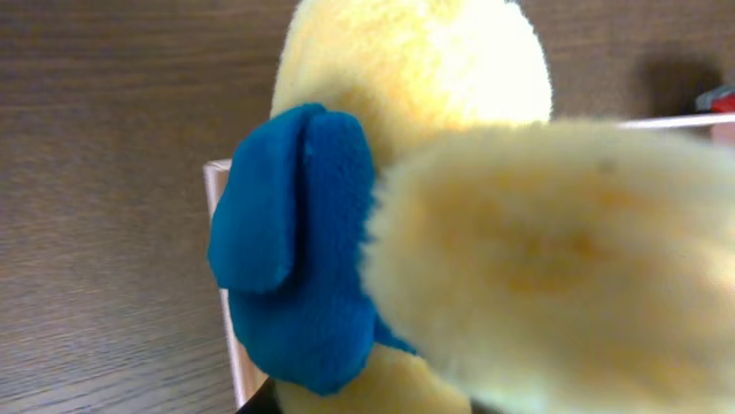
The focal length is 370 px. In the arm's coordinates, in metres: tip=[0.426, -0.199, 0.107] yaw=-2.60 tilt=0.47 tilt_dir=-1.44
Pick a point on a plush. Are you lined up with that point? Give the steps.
Plush: at (473, 251)
Where the gripper would land: (365, 339)
Gap right in the picture ≈ 0.007 m
Gap up in the picture ≈ 0.029 m
Picture right, in the arm's axes = (cos(yaw), sin(yaw)) = (cos(-2.60), sin(-2.60)) = (-0.857, -0.516)
Picture up, in the arm's axes = (-sin(yaw), cos(yaw)) = (0.516, -0.857)
Move = gap right · picture right + gap up · picture up = 0.007 · (-0.857, -0.516) + 0.029 · (0.516, -0.857) = (0.009, -0.028) m
Target = tip + move = (0.426, -0.199) + (0.009, -0.028) = (0.435, -0.227) m
Distance to move = √(0.009² + (-0.028)²) = 0.029 m
Lined up (within 0.02 m)? 0.029 ≥ 0.02, so no
